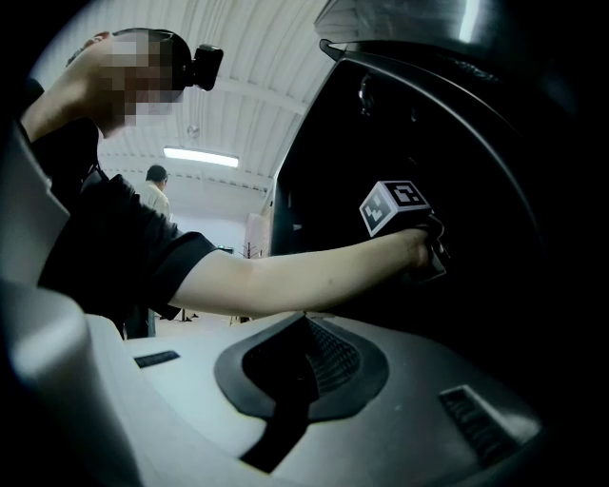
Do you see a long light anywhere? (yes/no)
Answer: yes
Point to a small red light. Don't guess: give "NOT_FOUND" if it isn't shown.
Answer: NOT_FOUND
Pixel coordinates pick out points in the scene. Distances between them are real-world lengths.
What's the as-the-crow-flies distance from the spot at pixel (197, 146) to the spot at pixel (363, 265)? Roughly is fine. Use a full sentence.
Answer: The real-world distance between the spot at pixel (197, 146) and the spot at pixel (363, 265) is approximately 291 cm.
